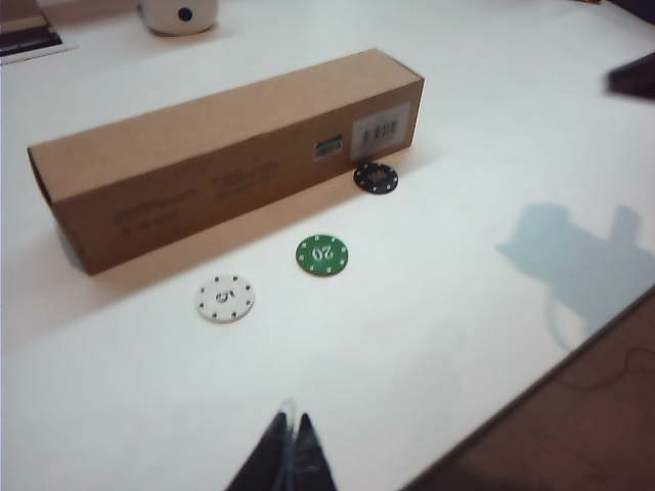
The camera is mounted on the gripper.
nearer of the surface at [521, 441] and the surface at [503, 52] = surface at [503, 52]
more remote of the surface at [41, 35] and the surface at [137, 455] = surface at [41, 35]
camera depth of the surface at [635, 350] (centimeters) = 113.8
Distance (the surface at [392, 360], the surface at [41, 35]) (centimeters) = 53.6
